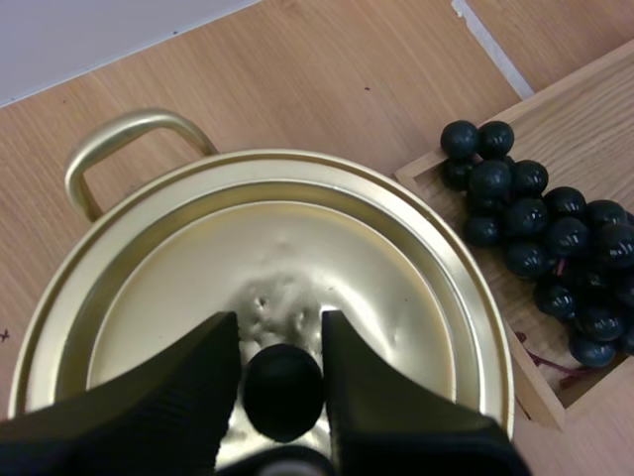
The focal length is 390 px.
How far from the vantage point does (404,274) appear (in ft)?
0.498

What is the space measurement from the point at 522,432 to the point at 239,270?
18.9 centimetres

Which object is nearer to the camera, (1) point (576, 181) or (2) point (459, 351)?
(2) point (459, 351)

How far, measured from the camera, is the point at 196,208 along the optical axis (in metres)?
0.143

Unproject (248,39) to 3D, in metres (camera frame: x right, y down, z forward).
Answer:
(-0.049, -0.127, 0.246)

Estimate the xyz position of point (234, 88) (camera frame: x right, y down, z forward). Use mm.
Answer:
(-55, -92, 237)

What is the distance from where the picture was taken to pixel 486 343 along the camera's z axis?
0.483ft

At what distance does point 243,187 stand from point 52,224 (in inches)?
5.12

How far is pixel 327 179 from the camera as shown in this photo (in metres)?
0.151

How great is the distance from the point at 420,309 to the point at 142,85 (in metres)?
0.205

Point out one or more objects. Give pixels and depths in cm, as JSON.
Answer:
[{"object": "black knob", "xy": [282, 390], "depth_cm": 11.2}]

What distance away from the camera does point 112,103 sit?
0.737 feet

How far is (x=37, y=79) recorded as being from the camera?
8.58 inches

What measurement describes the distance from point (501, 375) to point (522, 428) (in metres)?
0.101

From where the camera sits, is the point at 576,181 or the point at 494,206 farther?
the point at 576,181

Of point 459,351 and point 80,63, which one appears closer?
point 459,351

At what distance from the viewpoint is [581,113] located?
0.259m

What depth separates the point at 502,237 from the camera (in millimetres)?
202
